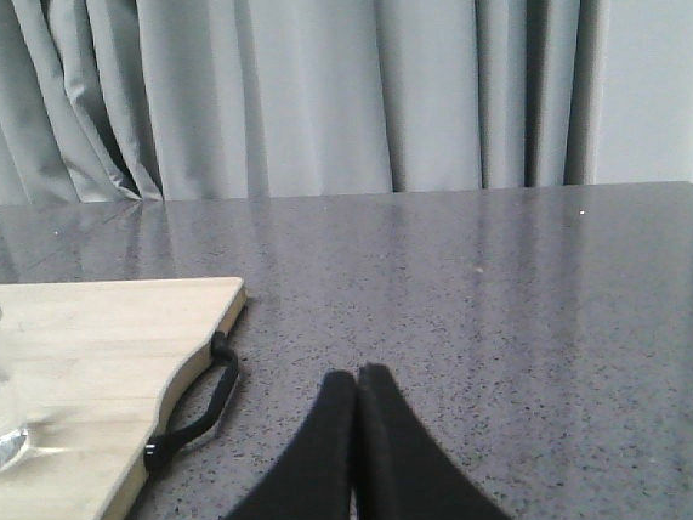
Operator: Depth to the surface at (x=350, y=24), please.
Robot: 0.676 meters.
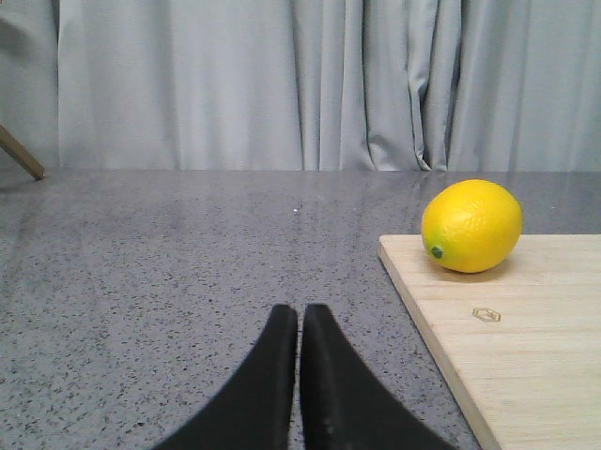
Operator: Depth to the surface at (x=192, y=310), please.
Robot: 0.333 meters.
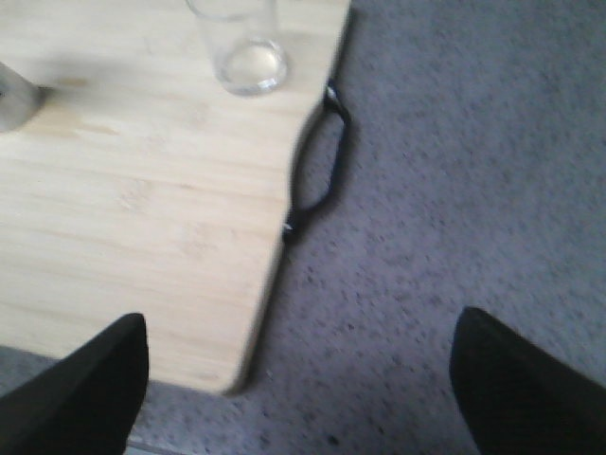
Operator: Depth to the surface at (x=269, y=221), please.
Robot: 0.238 meters.
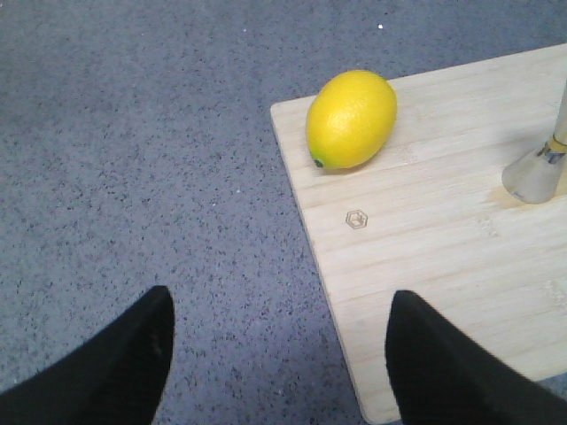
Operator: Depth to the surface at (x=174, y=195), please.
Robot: 0.383 meters.
